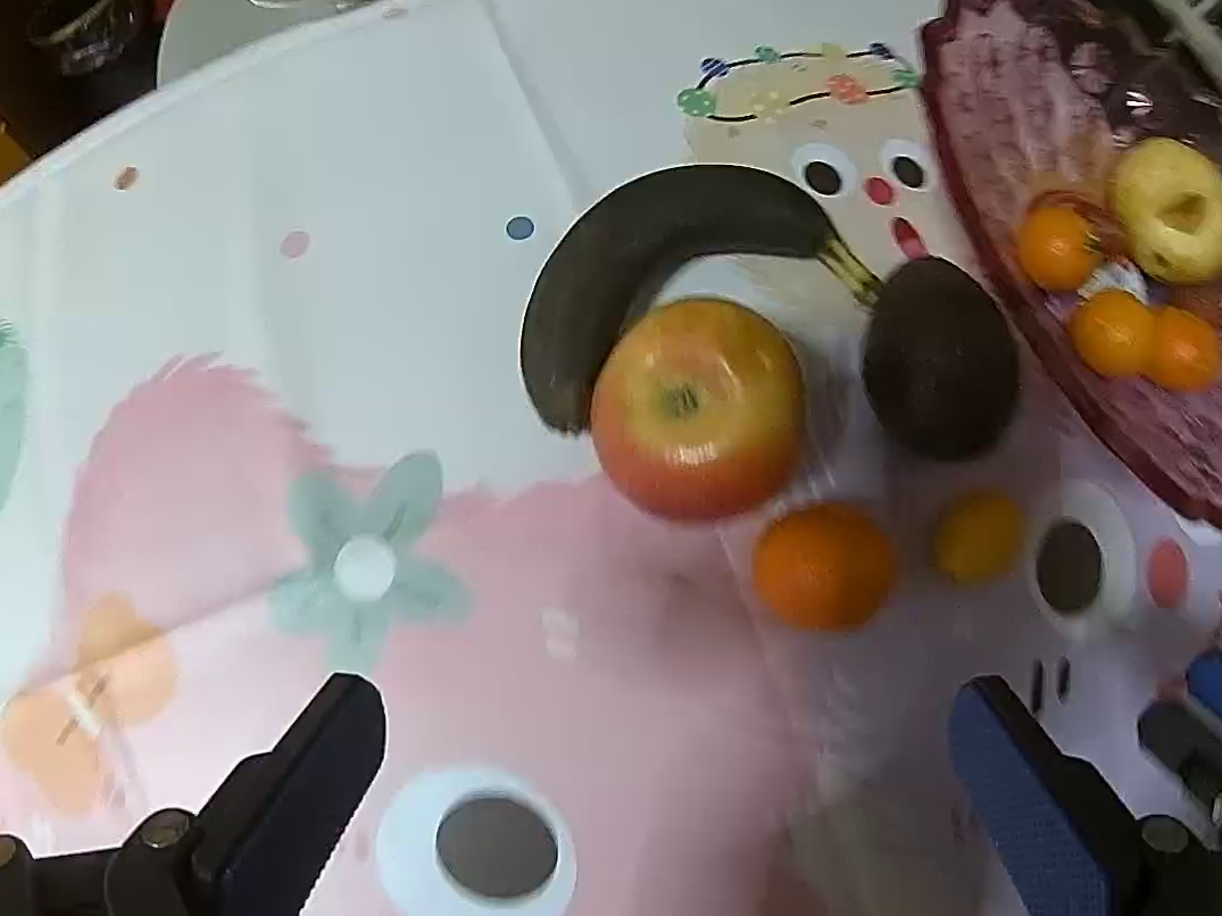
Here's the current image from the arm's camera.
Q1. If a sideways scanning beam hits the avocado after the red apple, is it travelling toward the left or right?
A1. right

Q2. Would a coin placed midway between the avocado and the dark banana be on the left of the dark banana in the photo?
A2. no

